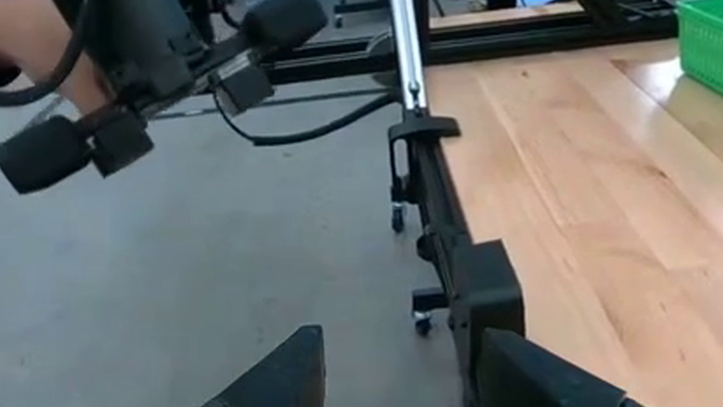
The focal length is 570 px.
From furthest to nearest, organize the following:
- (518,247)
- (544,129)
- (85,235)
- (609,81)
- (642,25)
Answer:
(85,235), (642,25), (609,81), (544,129), (518,247)

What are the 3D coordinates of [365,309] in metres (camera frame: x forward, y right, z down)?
(1.494, 0.009, 0.280)

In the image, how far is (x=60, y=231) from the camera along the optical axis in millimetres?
1994

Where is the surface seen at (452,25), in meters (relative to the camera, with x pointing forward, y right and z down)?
(0.686, 0.107, -0.206)

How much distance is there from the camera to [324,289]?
1574 millimetres

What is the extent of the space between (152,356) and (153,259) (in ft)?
1.43

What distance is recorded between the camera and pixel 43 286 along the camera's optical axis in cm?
173.4

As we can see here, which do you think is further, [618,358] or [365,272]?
[365,272]

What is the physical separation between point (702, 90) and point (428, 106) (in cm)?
24.3

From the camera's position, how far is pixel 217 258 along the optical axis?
69.26 inches

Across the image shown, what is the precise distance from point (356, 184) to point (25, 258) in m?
1.14

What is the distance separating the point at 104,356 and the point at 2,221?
0.99 meters

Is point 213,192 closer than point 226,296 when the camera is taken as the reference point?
No

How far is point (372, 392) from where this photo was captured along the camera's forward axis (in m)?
1.26

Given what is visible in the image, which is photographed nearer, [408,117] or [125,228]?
[408,117]

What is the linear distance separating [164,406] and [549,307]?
120.0cm

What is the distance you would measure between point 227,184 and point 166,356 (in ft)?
2.81

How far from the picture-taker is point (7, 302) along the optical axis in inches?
66.38

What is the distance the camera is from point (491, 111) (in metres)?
0.53

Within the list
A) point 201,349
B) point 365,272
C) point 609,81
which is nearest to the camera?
point 609,81

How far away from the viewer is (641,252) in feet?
1.12

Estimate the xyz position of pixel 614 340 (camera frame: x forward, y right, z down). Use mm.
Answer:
(285, 129, 70)

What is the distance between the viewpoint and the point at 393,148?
508 mm
